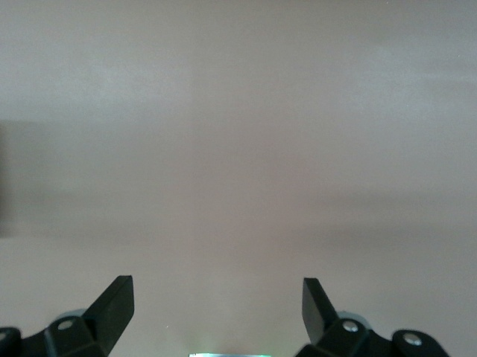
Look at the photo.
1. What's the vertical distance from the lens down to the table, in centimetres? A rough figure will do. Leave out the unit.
59
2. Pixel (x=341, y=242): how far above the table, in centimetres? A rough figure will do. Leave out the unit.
0
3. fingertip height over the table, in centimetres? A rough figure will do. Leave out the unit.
44
